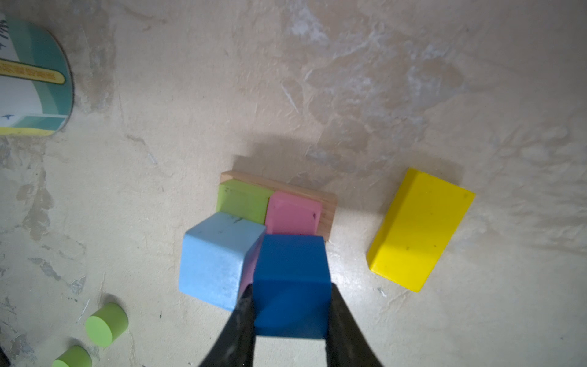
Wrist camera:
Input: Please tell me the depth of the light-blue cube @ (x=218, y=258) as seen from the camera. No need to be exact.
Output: ~9 cm
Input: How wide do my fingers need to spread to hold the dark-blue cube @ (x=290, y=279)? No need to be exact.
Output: ~3 cm
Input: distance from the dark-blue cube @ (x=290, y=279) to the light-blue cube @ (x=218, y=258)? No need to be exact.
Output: ~3 cm
